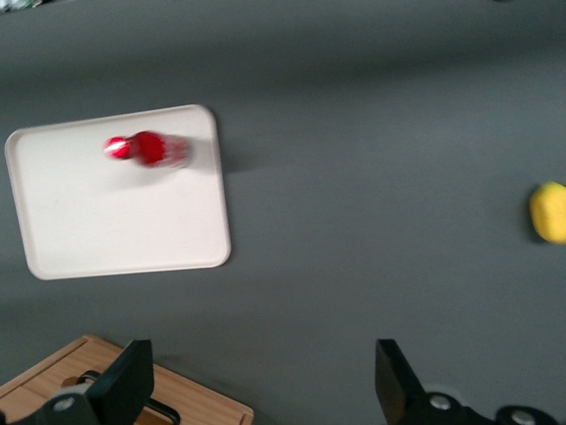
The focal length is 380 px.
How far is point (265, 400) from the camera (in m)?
0.66
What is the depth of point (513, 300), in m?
0.59
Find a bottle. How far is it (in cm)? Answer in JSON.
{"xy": [153, 150], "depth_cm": 49.2}
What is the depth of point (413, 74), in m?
0.56
